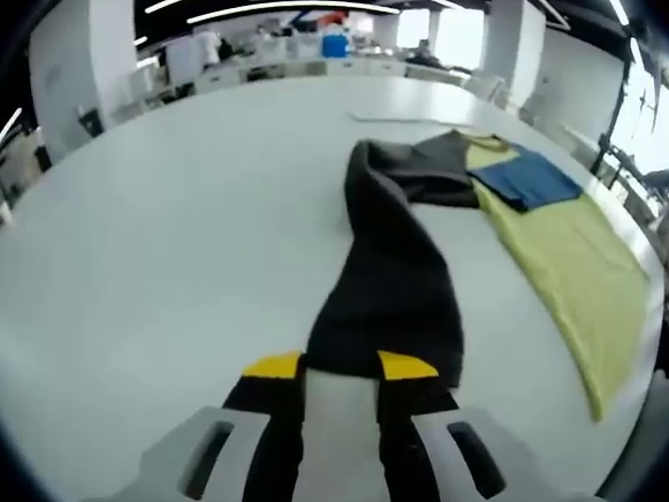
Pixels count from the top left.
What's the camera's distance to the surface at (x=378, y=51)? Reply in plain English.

Its depth is about 386.7 cm.

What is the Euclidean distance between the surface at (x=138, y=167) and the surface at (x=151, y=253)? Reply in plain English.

~24.8 cm

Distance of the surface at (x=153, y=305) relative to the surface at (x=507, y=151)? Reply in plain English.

Around 53.1 cm, point to point.

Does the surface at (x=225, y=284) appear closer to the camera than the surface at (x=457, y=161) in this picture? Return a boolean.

True

